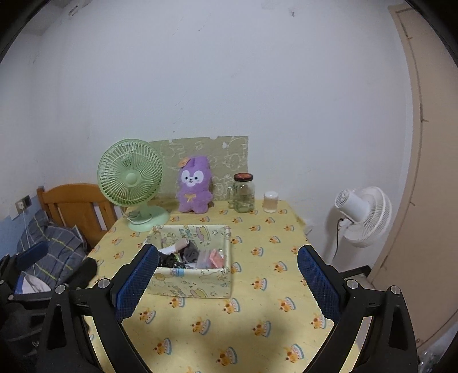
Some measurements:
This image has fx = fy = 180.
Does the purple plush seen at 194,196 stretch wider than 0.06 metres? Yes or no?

Yes

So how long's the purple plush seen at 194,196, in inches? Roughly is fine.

Roughly 9 inches

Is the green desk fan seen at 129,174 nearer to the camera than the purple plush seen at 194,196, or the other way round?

The green desk fan

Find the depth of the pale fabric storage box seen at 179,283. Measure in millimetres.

Roughly 307 millimetres

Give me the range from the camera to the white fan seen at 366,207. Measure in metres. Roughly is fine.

Roughly 0.59 metres

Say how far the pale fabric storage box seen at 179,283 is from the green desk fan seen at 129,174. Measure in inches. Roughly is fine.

Roughly 13 inches

